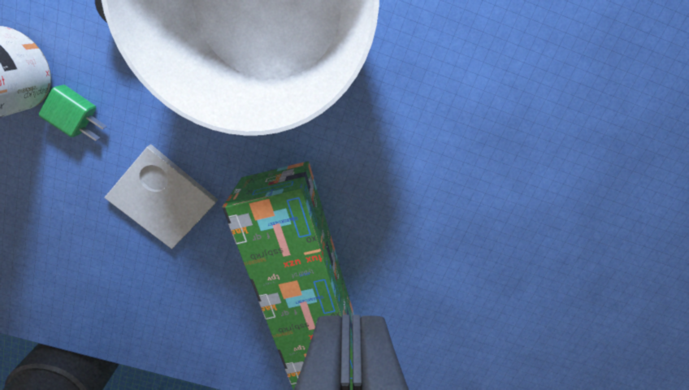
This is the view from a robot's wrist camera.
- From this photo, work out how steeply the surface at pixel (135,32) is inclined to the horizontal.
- 79 deg
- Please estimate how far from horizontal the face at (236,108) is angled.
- 78 deg
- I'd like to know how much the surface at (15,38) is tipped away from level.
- 90 deg
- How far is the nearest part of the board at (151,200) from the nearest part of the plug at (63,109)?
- 3 cm
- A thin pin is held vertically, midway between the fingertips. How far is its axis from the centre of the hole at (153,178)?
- 18 cm
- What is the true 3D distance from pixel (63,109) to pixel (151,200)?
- 10 cm
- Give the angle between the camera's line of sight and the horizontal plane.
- 68 deg
